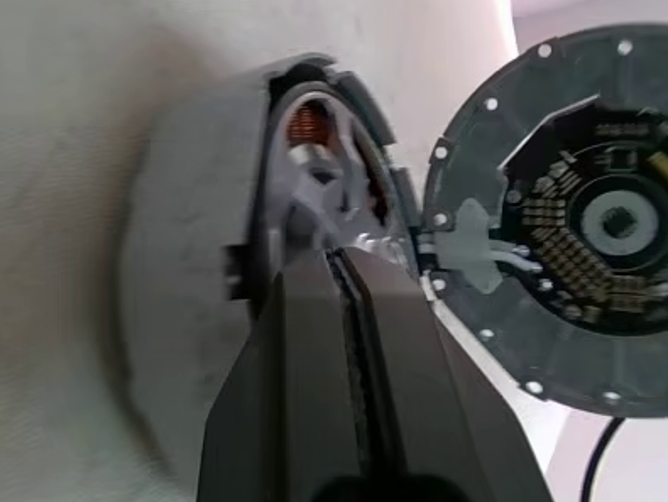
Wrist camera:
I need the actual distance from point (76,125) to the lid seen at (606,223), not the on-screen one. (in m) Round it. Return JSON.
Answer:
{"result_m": 0.11}
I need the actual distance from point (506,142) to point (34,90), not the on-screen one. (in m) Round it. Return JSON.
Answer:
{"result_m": 0.10}
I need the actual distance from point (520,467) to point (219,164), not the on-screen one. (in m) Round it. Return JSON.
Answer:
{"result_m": 0.07}
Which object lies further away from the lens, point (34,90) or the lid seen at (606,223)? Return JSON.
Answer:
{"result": "lid seen at (606,223)"}
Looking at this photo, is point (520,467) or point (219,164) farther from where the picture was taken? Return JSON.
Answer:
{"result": "point (219,164)"}
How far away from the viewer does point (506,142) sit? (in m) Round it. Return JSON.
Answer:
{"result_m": 0.15}
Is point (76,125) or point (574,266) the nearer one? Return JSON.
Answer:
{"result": "point (76,125)"}
